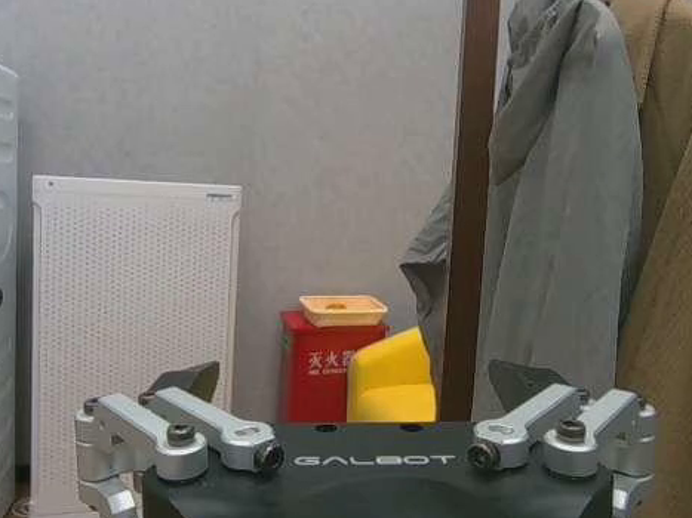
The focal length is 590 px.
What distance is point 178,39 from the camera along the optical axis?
6.255 ft

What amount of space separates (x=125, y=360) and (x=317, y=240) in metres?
0.83

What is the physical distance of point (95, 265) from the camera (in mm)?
1544

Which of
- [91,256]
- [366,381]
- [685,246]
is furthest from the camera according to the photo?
[366,381]

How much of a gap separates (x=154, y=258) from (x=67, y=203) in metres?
0.27

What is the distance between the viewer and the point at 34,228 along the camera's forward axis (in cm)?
146.3

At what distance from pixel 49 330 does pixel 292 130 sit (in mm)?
1037

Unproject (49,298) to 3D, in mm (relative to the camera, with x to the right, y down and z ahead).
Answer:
(-786, 104, 1519)

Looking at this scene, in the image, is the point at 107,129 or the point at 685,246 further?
the point at 107,129

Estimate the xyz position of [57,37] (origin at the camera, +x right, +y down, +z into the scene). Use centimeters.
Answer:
(-92.0, -70.5, 179.3)

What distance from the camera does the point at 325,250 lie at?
2171 mm

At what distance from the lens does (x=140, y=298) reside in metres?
1.59

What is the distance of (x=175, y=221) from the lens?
5.217ft

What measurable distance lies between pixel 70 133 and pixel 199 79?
459 millimetres

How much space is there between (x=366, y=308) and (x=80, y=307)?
91.8 centimetres

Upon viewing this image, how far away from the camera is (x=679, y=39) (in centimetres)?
48.0

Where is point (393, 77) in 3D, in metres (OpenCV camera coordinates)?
(0.175, -0.675, 2.152)

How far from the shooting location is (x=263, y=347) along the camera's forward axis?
214.1cm

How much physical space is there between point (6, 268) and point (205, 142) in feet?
2.44

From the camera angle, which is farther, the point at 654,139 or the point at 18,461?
the point at 18,461

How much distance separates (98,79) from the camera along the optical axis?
72.88 inches

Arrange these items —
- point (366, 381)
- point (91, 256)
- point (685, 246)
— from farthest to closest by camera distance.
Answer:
point (366, 381) → point (91, 256) → point (685, 246)

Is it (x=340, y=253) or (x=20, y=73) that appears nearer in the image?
(x=20, y=73)
